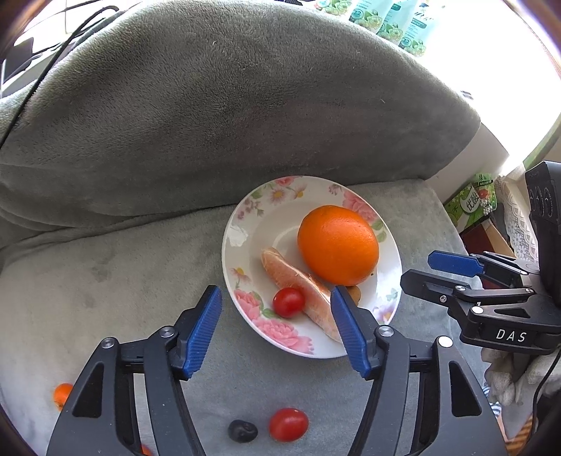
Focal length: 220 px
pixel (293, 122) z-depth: 16 centimetres
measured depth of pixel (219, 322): 17 centimetres
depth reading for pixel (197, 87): 9 centimetres
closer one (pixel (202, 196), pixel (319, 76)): Pixel (319, 76)
